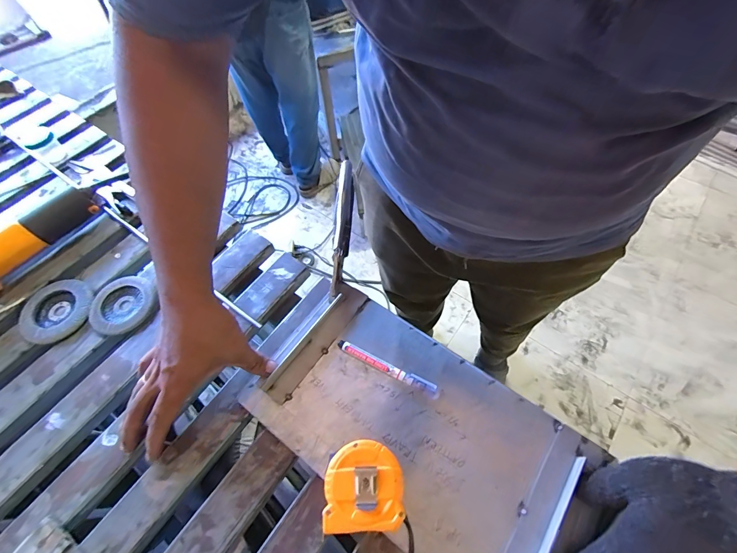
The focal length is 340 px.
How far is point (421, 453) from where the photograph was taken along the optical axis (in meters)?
0.373

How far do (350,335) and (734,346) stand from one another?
1.579 meters

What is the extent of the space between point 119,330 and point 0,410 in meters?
0.150

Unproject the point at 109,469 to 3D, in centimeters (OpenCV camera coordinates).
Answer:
(-28.7, 21.4, 38.1)

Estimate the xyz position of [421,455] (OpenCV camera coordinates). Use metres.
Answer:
(0.057, 0.194, 0.371)

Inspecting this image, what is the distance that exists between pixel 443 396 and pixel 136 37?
457 millimetres

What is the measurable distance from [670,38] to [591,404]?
51.02 inches

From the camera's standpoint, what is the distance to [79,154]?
64.0 cm

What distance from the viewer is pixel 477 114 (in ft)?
0.898

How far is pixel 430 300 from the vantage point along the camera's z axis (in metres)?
0.851

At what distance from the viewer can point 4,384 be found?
17.33 inches

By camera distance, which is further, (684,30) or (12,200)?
(12,200)

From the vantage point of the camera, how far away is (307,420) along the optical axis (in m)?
0.396

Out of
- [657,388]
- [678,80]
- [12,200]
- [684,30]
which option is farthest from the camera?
[657,388]

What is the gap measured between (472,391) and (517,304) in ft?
1.239

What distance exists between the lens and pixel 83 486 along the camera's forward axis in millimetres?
374

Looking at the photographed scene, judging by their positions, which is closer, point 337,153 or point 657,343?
point 657,343

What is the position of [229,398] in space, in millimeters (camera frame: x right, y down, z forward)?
(-168, 148, 415)

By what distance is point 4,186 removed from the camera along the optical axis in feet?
2.007

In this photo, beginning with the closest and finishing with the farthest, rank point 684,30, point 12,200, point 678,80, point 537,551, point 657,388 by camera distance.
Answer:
point 684,30
point 678,80
point 537,551
point 12,200
point 657,388

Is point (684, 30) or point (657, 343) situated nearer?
point (684, 30)

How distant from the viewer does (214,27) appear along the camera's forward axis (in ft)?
0.949

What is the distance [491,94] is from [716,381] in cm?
152.2
